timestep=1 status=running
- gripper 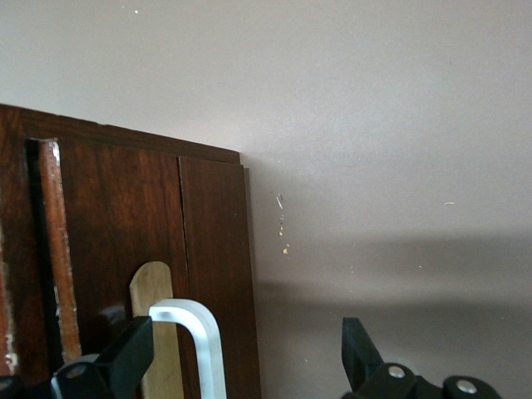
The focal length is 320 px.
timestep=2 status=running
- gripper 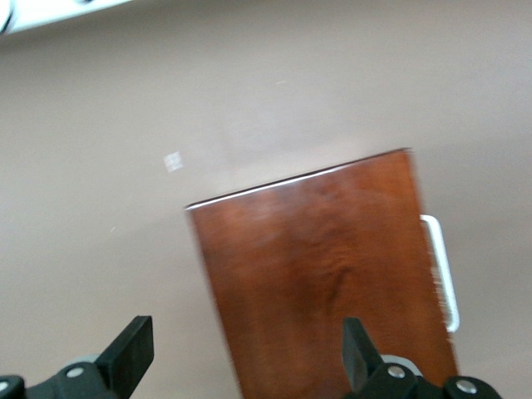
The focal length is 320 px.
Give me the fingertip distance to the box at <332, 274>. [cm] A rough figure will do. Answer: 22cm
